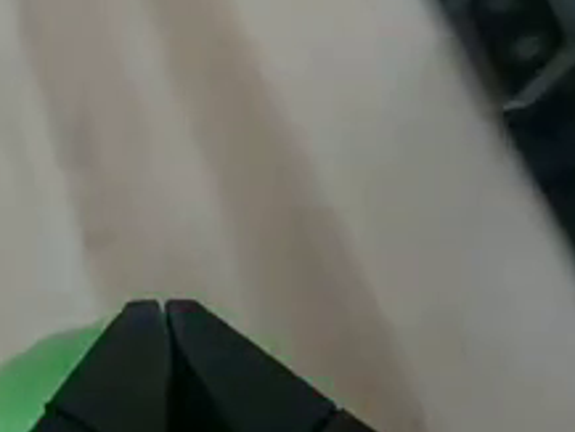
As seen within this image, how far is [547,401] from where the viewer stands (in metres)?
0.265

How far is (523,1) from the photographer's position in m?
0.268

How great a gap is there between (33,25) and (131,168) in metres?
0.064

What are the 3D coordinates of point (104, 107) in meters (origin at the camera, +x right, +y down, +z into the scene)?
(-0.059, -0.035, 0.273)

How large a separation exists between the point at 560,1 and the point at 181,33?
114 mm

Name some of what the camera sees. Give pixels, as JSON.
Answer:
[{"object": "apple", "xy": [1, 414]}]

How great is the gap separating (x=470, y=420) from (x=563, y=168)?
0.086 m

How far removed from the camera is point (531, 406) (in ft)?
0.863

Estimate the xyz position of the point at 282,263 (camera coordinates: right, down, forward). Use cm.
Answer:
(-0.3, 1.4, 26.4)

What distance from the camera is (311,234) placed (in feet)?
0.886

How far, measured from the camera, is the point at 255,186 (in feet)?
0.894

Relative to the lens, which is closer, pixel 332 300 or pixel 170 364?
pixel 170 364

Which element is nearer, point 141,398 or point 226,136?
point 141,398

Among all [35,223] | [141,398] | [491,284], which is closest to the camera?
[141,398]

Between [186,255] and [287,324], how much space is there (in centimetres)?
3.5

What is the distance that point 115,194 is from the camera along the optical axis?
0.262 m

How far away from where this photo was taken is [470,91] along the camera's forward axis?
0.301 m

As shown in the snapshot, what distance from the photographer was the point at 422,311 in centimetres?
26.8
